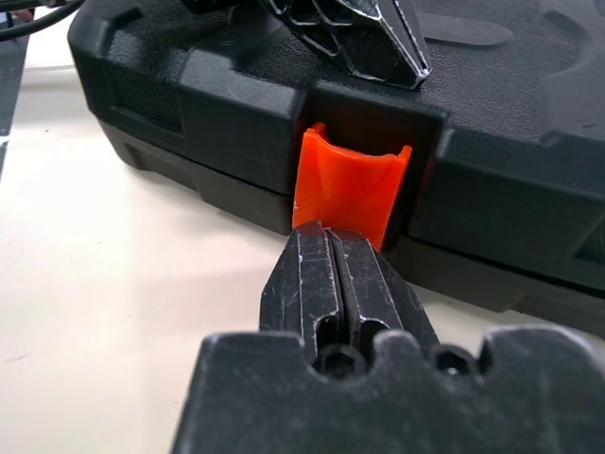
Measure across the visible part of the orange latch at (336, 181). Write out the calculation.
Real span: about 2.7 cm
Opposite edges: (297, 171), (395, 198)
Span in the image = sqrt((395 - 297)^2 + (198 - 171)^2) = 102 px
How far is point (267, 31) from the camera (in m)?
0.12
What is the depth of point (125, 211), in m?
0.15
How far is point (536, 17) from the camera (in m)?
0.13
